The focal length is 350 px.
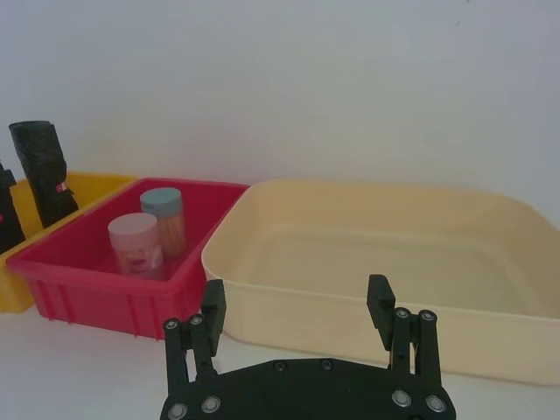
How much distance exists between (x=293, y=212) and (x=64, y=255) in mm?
296

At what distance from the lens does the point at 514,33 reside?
408 millimetres

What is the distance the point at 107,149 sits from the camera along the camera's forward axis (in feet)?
1.965

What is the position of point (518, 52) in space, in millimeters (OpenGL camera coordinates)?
(289, 190, -415)

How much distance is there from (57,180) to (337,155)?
39.2cm

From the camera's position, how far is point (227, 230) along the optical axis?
1.270 feet

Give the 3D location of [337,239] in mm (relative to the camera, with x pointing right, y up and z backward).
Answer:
(82, -43, -498)

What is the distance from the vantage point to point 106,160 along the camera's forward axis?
0.609 metres

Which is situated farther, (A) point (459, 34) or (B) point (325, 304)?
(A) point (459, 34)

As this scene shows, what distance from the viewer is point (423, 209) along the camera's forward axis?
1.584 ft

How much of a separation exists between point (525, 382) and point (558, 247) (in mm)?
154

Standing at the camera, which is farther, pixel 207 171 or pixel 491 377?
pixel 207 171

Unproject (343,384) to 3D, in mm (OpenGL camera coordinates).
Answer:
(19, -54, -106)

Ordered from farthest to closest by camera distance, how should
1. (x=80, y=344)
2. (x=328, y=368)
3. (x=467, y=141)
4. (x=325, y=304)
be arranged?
1. (x=467, y=141)
2. (x=80, y=344)
3. (x=325, y=304)
4. (x=328, y=368)

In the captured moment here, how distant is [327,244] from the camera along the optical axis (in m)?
0.486

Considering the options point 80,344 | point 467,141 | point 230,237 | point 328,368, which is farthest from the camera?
point 467,141

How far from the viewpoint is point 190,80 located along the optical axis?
0.514 m

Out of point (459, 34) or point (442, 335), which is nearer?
point (442, 335)

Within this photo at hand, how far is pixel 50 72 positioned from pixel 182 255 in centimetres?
39.5

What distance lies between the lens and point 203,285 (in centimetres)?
35.2

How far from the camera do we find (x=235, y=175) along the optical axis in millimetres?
563

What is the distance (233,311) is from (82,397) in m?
0.135

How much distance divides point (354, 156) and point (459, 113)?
0.148 metres
